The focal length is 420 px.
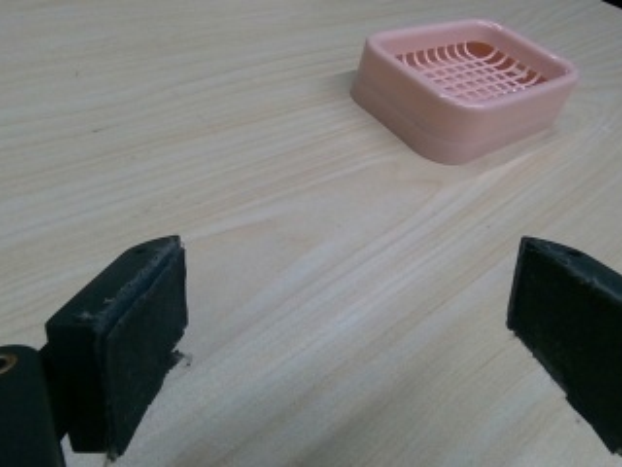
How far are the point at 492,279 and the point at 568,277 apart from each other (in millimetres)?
102

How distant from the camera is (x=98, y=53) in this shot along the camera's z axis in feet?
0.804

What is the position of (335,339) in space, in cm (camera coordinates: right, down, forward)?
(0.9, 3.7, 14.8)

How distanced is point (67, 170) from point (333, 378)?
14.2 centimetres

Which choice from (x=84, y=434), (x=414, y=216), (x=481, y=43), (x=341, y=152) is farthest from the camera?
(x=481, y=43)

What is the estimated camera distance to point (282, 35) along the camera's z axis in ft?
0.972

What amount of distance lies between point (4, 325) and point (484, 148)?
0.229m

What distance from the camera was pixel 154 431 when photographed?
12.0cm

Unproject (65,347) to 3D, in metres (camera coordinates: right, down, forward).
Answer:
(-0.036, 0.017, 0.061)

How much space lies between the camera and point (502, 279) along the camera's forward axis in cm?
17.7

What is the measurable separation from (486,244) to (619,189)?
107 mm

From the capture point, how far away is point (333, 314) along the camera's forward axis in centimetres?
15.4

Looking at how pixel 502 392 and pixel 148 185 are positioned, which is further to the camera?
pixel 148 185

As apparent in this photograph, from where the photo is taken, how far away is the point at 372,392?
0.137 meters

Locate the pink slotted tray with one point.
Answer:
(465,88)

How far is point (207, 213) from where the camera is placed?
0.583ft

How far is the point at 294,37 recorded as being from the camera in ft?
0.971

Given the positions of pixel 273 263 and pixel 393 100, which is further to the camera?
pixel 393 100
